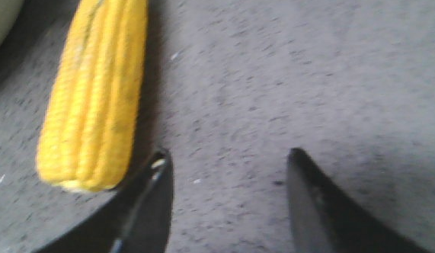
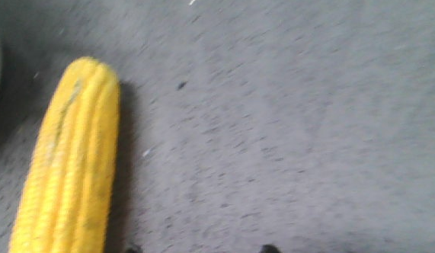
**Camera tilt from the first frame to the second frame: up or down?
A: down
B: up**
B

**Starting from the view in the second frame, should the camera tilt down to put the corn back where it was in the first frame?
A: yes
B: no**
A

